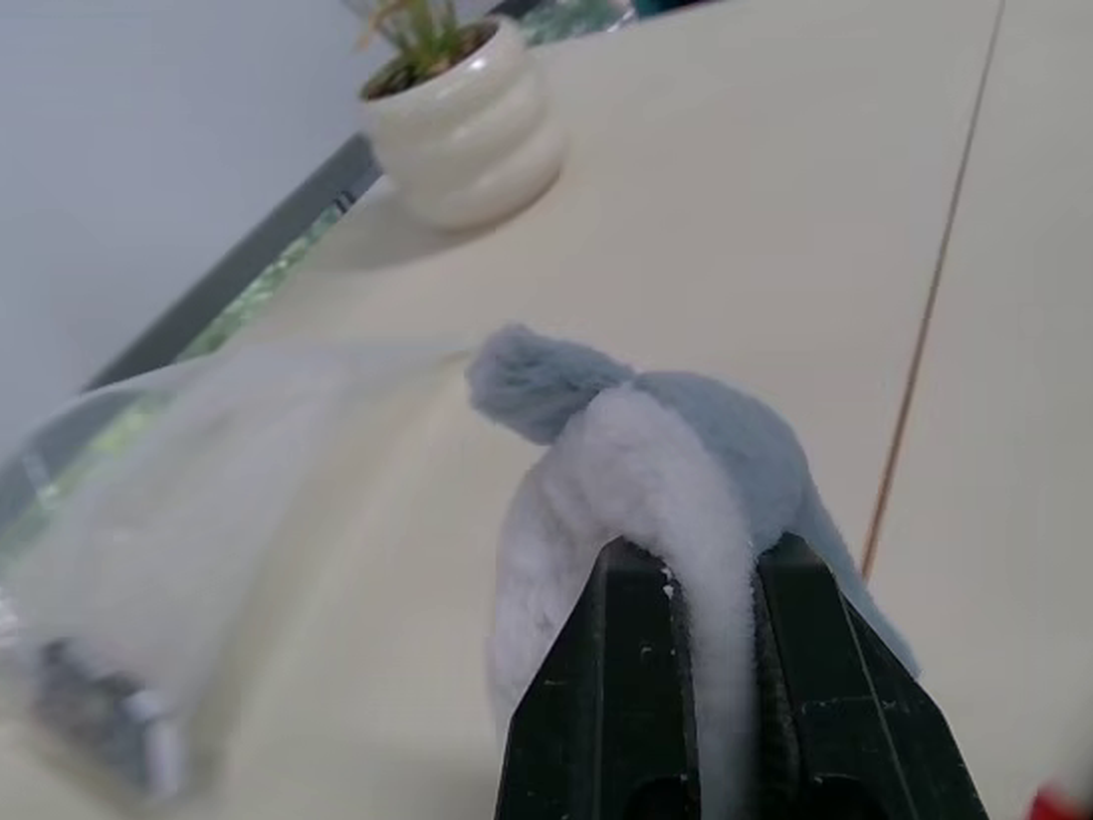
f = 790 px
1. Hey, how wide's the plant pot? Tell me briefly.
Just about 3.8 in.
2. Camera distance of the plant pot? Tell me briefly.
About 16.0 in from the camera.
